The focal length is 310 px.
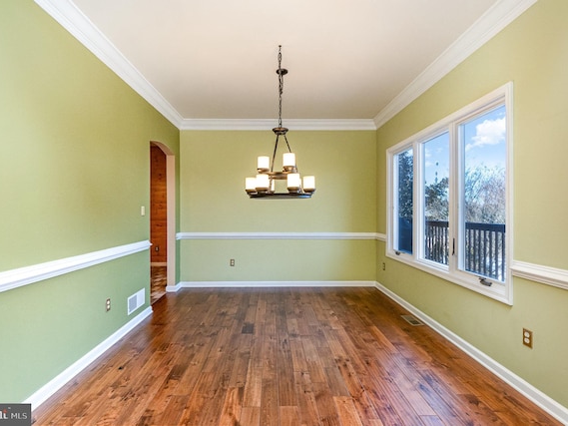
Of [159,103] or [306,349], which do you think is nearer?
[306,349]

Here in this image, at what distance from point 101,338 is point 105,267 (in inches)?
24.6

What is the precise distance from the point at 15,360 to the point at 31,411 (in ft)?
1.20

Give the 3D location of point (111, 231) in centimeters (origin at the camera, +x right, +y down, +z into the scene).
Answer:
(-165, 18, 292)

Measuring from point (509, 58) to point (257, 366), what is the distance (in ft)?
9.87

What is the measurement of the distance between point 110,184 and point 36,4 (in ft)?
4.66

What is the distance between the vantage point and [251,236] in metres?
5.12

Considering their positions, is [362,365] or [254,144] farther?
[254,144]

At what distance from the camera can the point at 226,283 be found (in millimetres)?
5109

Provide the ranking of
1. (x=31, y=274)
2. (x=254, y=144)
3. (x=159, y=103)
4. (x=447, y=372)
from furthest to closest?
(x=254, y=144) > (x=159, y=103) > (x=447, y=372) > (x=31, y=274)

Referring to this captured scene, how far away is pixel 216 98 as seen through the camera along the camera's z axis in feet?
13.3

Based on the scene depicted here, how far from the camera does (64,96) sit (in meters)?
2.25

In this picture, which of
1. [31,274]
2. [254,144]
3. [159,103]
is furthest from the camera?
[254,144]

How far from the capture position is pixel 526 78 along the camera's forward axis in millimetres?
2076

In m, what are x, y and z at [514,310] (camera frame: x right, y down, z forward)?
(1.64, 0.70, 2.20)

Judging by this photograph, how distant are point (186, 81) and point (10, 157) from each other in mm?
2153

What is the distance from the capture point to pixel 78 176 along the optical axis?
2418 mm

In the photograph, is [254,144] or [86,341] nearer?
[86,341]

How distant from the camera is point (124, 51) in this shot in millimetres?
2838

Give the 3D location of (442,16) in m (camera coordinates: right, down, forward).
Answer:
(1.22, -1.51, 2.37)

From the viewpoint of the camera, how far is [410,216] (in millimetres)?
4147

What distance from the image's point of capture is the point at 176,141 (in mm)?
4888

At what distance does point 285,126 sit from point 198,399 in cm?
407
